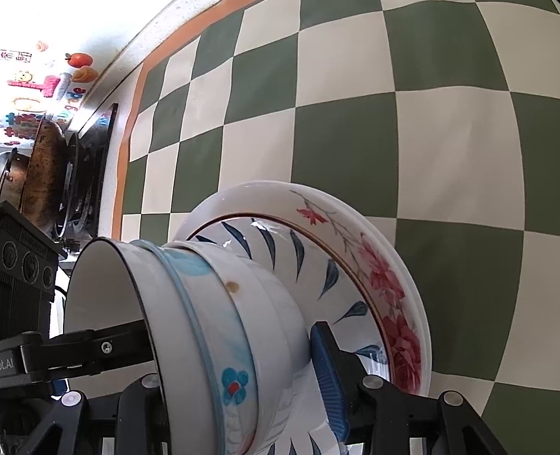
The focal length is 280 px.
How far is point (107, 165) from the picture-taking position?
0.427 metres

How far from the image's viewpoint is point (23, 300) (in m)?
0.132

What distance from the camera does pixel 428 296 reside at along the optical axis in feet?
0.417

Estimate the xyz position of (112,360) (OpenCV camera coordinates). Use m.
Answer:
(-0.073, 0.057, 0.096)

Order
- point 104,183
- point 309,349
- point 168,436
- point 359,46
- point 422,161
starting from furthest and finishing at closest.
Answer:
point 104,183, point 359,46, point 422,161, point 309,349, point 168,436

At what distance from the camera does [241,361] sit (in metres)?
0.080

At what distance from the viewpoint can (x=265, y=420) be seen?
8.2 centimetres

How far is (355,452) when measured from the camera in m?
0.107

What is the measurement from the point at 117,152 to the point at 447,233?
0.469 meters

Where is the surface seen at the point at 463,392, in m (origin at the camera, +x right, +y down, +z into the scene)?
(0.099, 0.083, 0.105)

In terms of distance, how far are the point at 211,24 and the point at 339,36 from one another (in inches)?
7.67

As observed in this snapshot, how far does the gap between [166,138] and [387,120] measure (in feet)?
0.806

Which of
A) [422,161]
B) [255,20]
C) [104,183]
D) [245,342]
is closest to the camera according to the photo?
[245,342]

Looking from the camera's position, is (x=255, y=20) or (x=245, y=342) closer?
(x=245, y=342)

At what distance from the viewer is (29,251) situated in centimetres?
14.8

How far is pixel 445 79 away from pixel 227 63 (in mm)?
200

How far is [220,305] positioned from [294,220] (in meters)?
0.059

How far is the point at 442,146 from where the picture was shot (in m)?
0.127

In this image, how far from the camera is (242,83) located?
22.3cm

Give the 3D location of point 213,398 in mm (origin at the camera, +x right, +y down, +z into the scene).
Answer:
(-19, 49, 68)

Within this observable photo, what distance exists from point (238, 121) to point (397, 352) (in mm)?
203

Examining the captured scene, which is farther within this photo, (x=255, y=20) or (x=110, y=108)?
(x=110, y=108)

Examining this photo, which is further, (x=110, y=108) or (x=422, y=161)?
(x=110, y=108)
